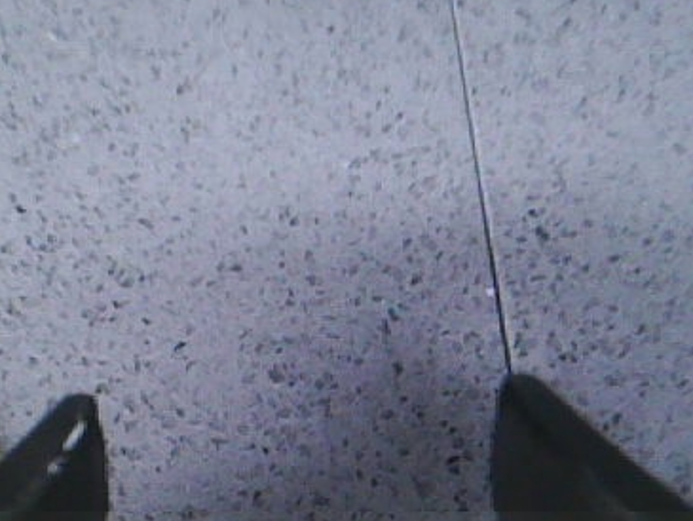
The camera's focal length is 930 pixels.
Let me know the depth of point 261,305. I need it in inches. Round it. About 9 inches.
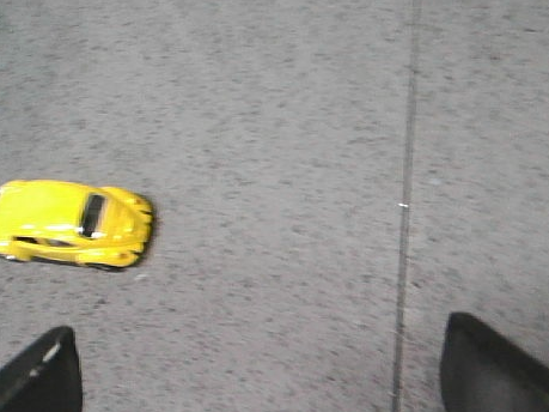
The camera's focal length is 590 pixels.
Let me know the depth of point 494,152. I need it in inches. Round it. About 12 inches.
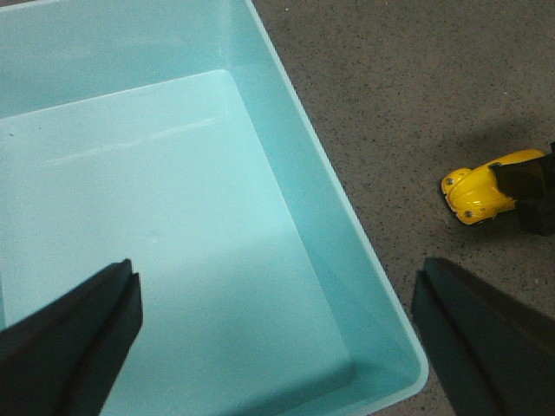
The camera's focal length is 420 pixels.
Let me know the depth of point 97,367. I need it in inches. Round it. About 3 inches.
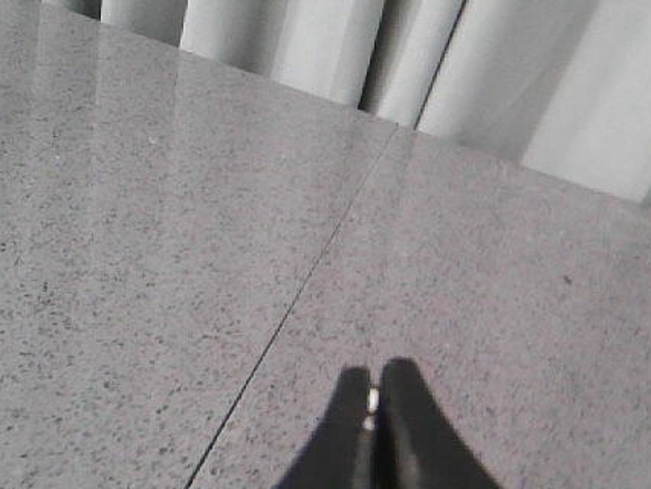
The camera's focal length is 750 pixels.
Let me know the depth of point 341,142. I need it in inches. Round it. About 26 inches.
